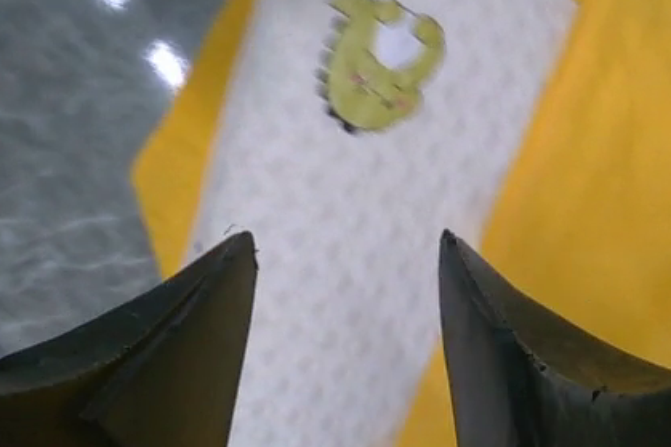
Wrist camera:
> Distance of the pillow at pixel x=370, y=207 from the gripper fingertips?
The fingertips are 13.1 cm from the pillow at pixel x=370, y=207.
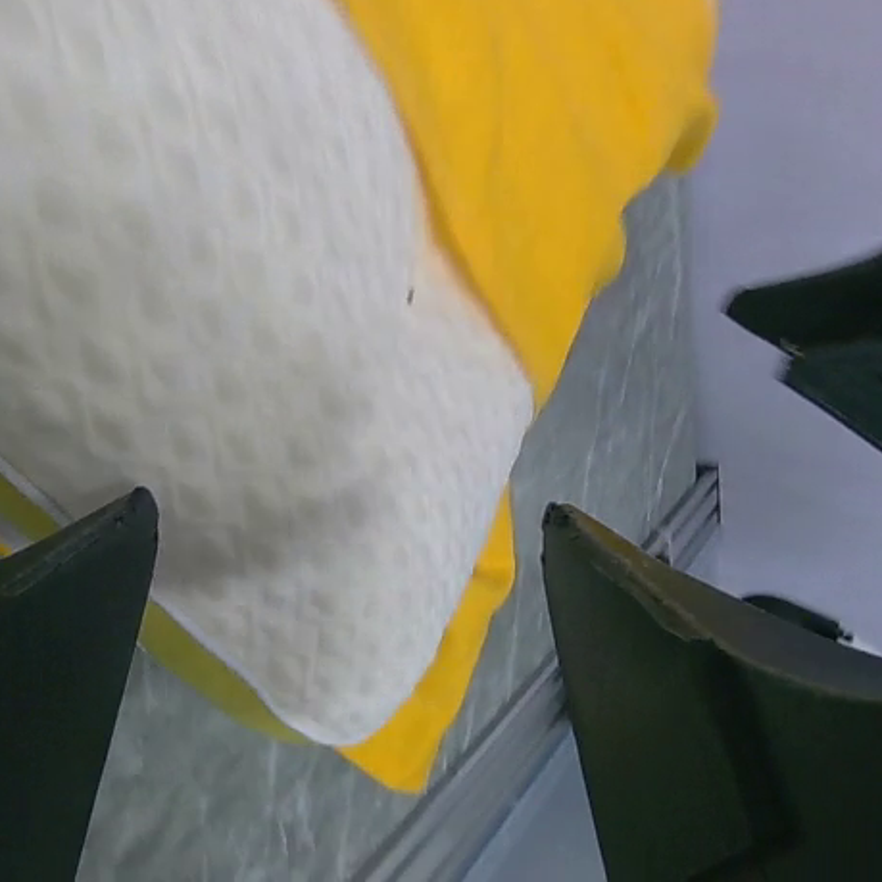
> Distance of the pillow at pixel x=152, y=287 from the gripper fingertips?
The fingertips are 6.3 cm from the pillow at pixel x=152, y=287.
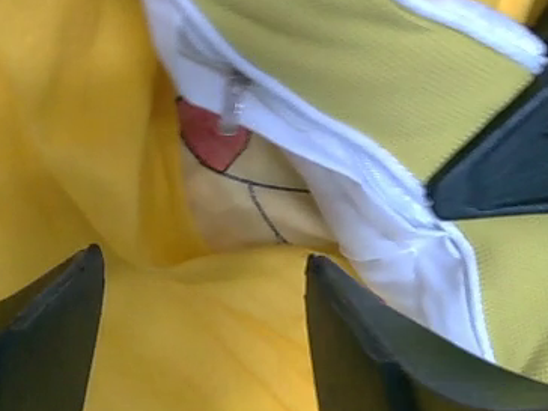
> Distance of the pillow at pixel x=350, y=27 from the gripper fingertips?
The fingertips are 6.7 cm from the pillow at pixel x=350, y=27.
